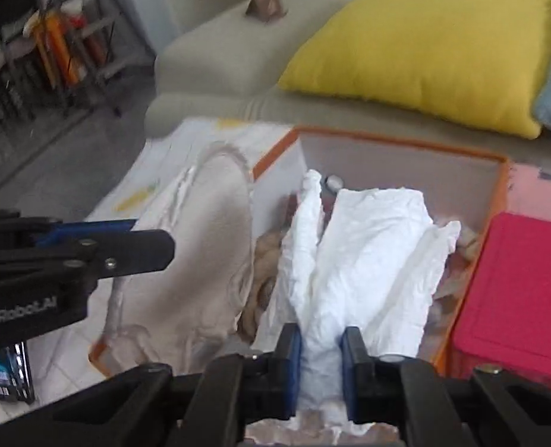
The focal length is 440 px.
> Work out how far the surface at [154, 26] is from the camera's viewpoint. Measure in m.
2.212 m
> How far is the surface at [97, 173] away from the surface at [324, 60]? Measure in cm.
131.8 cm
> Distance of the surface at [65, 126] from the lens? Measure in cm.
225.9 cm
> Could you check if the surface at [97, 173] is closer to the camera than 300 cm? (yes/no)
yes
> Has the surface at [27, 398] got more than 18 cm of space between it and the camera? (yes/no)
yes
